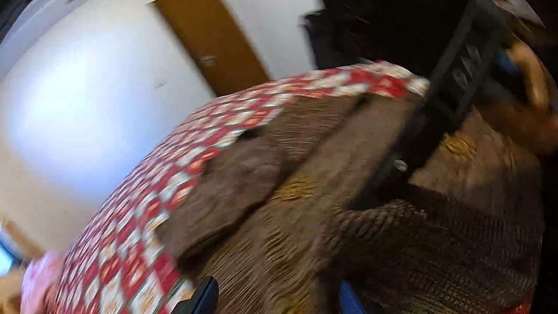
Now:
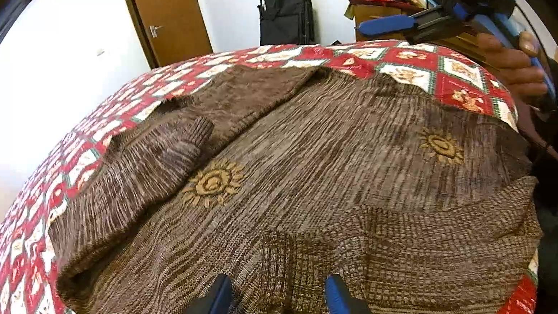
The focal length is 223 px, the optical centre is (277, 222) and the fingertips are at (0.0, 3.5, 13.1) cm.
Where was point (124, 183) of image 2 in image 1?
[224, 195]
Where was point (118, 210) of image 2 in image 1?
[224, 212]
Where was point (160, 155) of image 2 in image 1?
[249, 174]
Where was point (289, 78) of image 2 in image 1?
[341, 106]
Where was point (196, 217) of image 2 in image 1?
[284, 213]
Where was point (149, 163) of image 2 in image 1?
[242, 180]
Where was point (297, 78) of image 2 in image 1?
[348, 106]
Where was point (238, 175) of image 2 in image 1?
[311, 185]
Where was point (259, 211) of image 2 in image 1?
[326, 207]
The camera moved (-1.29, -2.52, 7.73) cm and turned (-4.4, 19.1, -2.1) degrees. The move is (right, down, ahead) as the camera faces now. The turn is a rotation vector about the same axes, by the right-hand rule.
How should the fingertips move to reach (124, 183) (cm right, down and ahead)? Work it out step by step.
Same point in image 1: (224, 195)
Lens distortion: too large to triangulate
Depth by eye ≈ 18.2 cm
Right of the camera ≈ -15.3 cm
Down from the camera ≈ -3.9 cm
Offset = (right, down, depth) − fingertips = (-15.3, -3.9, 18.2) − (0.0, 3.5, 13.1) = (-15.3, -7.4, 5.1) cm
Would closing now pinch that exact spot? no
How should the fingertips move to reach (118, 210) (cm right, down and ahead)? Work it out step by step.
Same point in image 1: (224, 212)
Lens distortion: too large to triangulate
Depth by eye ≈ 16.1 cm
Right of the camera ≈ -14.1 cm
Down from the camera ≈ -1.1 cm
Offset = (right, down, depth) − fingertips = (-14.1, -1.1, 16.1) − (0.0, 3.5, 13.1) = (-14.1, -4.6, 3.0) cm
Would closing now pinch that exact spot? no
